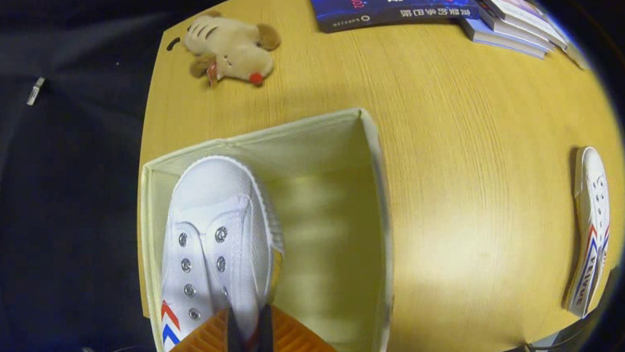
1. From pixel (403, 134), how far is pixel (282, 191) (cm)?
18.1 cm
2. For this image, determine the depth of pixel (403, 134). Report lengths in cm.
32.1 cm
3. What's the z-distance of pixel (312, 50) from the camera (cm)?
39.0 cm
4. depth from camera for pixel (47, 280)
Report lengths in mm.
428 mm
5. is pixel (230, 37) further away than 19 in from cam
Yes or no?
No
